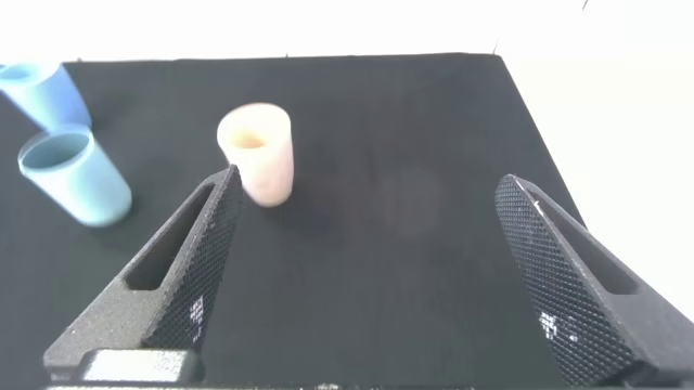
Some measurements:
1. Point to the mint cup, then give the depth in inches.
[74, 172], 14.4 inches
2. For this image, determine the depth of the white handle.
Not in the image.
3. Checking: how far is the spot at [685, 207] from my camera right now?
Around 16.8 inches.
